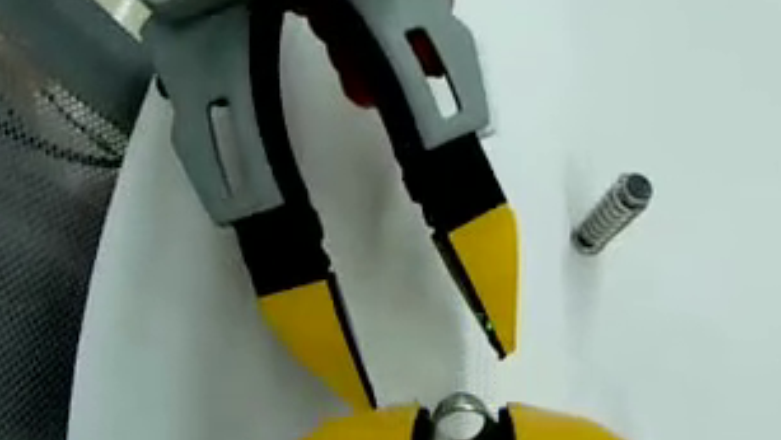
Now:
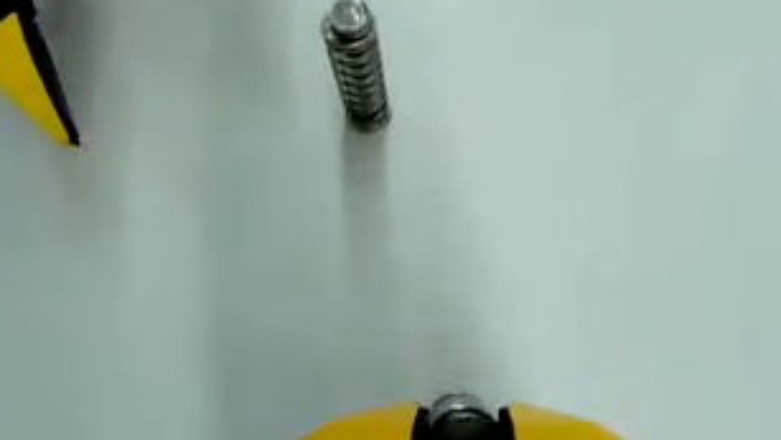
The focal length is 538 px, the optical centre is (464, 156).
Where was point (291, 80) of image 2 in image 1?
[516, 193]
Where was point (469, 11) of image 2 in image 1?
[657, 163]
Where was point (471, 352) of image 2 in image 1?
[628, 432]
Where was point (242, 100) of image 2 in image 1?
hidden
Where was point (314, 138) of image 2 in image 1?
[534, 249]
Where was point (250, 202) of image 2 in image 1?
hidden
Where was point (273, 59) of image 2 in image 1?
[502, 170]
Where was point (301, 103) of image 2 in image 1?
[525, 216]
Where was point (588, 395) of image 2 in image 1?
out of view
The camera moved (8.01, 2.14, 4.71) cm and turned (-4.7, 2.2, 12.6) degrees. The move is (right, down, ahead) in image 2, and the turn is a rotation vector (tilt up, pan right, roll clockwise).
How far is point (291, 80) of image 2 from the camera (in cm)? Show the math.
Match in image 1: (516, 193)
Lens distortion: too large to triangulate
Depth by eye ≈ 19.3 cm
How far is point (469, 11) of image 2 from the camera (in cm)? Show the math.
Match in image 1: (657, 163)
Lens distortion: too large to triangulate
Depth by eye ≈ 21.0 cm
